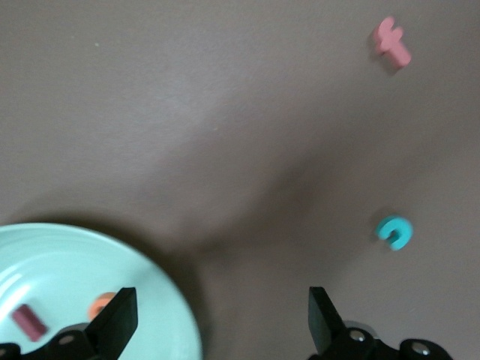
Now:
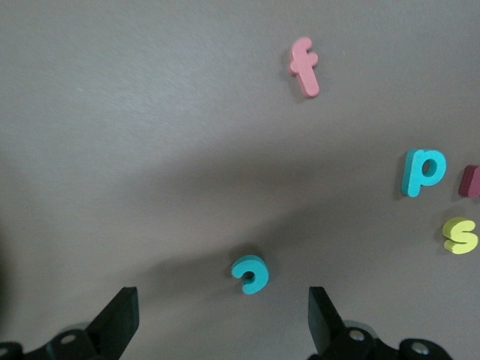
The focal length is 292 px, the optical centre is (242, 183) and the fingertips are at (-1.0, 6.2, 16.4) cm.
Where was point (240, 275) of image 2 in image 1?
[387, 232]
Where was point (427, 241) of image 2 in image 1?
out of view
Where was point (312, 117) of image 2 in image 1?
[408, 83]
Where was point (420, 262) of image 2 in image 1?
out of view
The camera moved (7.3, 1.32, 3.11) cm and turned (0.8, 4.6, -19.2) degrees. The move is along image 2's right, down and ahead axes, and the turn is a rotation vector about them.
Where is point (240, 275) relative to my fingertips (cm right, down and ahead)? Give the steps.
Same point in image 1: (387, 232)
Lens distortion: small
Without the rotation = (387, 232) rotated by (-0.8, -4.6, 19.2) degrees = (336, 274)
Parallax in x = 336 − 240 = 96 px
Pixels from centre = 336 − 242 = 94 px
Depth = (focal length × move right − pixels from centre × move ahead) ÷ parallax = (292 × 7.3 − 94 × 3.11) ÷ 96 = (2131.6 − 292.34) ÷ 96 = 1839.26 ÷ 96 = 19.2 cm
Right of the camera = (x − centre x) × depth ÷ focal length = (240 − 242) × 19.2 ÷ 292 = -0.1 cm
Down from the camera = (y − centre y) × depth ÷ focal length = (275 − 183) × 19.2 ÷ 292 = 6.0 cm
From the fingertips = (right, down, depth) − fingertips = (-0.1, 6.0, 19.2) − (-1.0, 6.2, 16.4) = (0.9, -0.2, 2.8) cm
Between the fingers? no
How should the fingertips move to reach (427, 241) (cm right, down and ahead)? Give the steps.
Same point in image 1: out of view, so can't triangulate
Estimated depth ≈ 20.6 cm
Right of the camera ≈ 13.3 cm
Down from the camera ≈ 4.2 cm
From the fingertips = (right, down, depth) − fingertips = (13.3, 4.2, 20.6) − (-1.0, 6.2, 16.4) = (14.3, -2.0, 4.2) cm
Between the fingers? no
